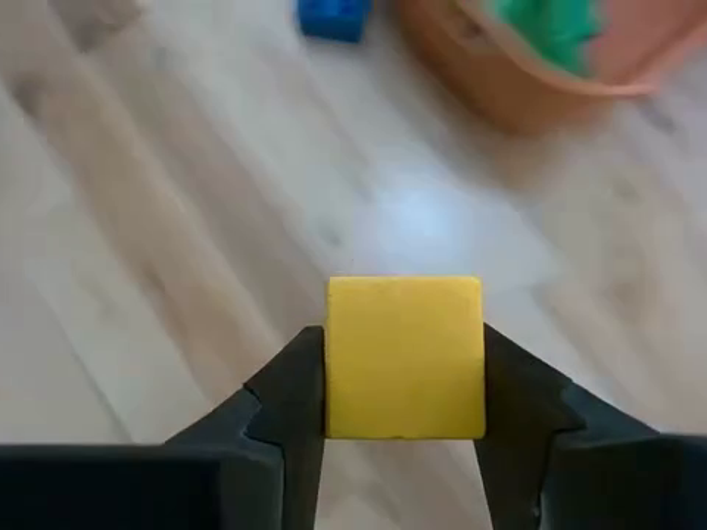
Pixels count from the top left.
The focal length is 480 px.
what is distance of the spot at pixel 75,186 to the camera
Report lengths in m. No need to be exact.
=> 0.24 metres
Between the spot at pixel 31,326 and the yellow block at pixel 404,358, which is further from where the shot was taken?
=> The spot at pixel 31,326
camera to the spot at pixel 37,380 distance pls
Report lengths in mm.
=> 228 millimetres
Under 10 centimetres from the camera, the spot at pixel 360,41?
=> Nope
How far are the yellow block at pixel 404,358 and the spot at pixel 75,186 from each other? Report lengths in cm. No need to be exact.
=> 22 centimetres
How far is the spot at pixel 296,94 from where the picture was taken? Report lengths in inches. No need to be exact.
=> 10 inches
